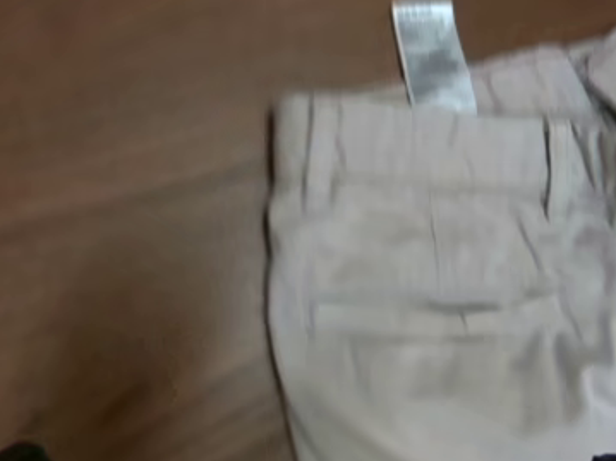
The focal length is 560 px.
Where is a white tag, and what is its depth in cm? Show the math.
Location: (431, 53)
Edges: (401, 63), (460, 50)
Size in pixels = sqrt((460 - 401)^2 + (63 - 50)^2) = 60 px
True size ≈ 3.5 cm
Distance from the camera = focal length * true size / size in pixels = 560 * 3.5 / 60 = 32.7 cm
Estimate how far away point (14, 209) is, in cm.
26.8
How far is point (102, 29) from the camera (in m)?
0.280
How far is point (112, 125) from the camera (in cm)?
27.8
